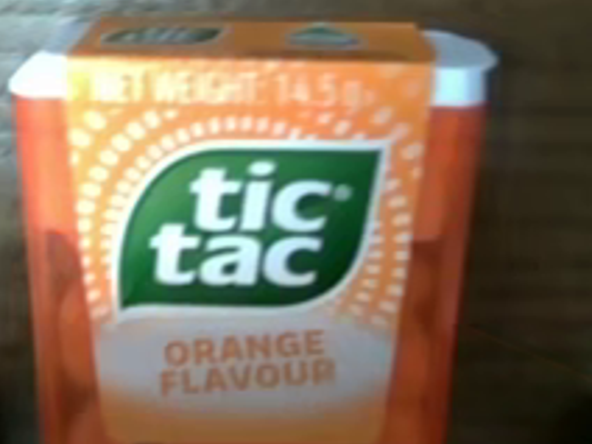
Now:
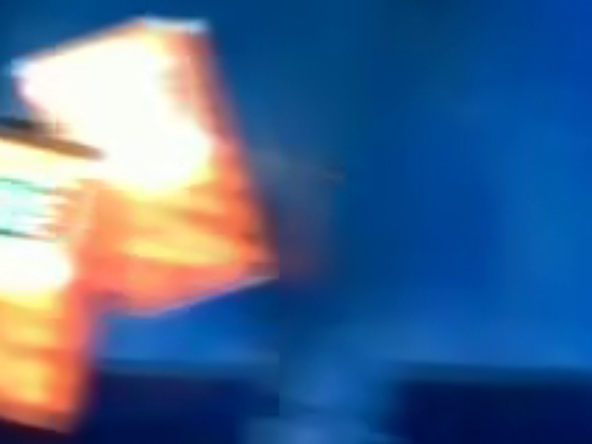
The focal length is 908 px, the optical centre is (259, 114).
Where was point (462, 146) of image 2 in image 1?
out of view
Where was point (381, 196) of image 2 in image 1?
out of view
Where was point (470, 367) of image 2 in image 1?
out of view
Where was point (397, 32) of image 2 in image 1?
out of view
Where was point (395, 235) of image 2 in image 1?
out of view
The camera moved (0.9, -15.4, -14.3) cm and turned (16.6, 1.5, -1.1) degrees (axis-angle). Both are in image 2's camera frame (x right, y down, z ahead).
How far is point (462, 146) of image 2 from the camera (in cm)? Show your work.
Match in image 1: out of view, so can't triangulate
Depth ≈ 22.5 cm
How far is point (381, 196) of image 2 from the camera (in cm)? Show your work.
Match in image 1: out of view, so can't triangulate
Depth ≈ 22.5 cm
